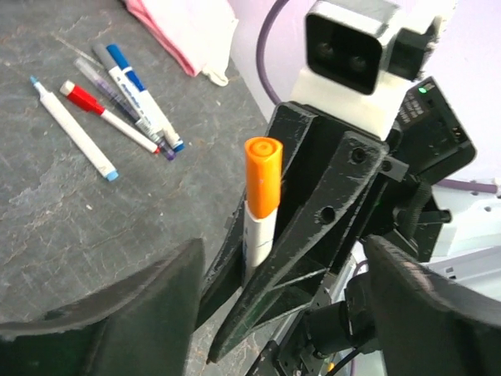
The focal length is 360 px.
Could you tell me how far apart the red pen located at (74, 91) and the orange cap located at (262, 147) really are? Answer in a sentence.
The direct distance between the red pen located at (74, 91) and the orange cap located at (262, 147) works out to 12.2 inches.
From where this photo was taken, how far away is the blue pen located at (172, 136)? Answer in a sentence.
Along the camera's viewing axis, the blue pen located at (172, 136) is 17.1 inches out.
Okay, the orange cap located at (262, 147) versus the red pen located at (74, 91): which one's closer to the camera? Answer in a sentence.
Between the orange cap located at (262, 147) and the red pen located at (74, 91), the one closer to the camera is the orange cap.
What's the grasp width for the orange cap located at (262, 147)? Answer in a sentence.
The width across the orange cap located at (262, 147) works out to 0.5 inches.
